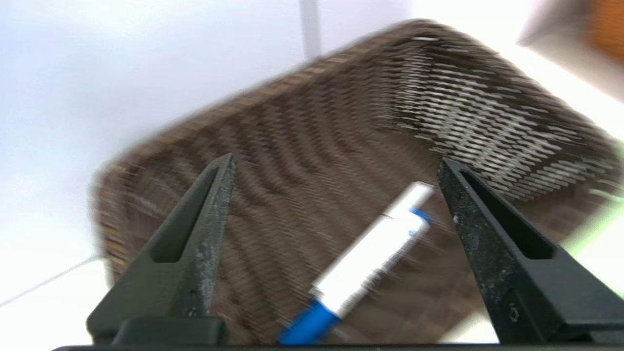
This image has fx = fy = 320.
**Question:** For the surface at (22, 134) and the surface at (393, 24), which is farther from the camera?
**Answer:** surface at (393, 24)

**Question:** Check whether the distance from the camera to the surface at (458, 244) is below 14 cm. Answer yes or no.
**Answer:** no

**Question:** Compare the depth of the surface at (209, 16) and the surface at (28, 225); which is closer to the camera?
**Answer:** surface at (209, 16)

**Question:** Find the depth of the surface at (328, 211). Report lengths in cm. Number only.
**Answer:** 28.4

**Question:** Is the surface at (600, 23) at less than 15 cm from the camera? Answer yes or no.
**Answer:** no

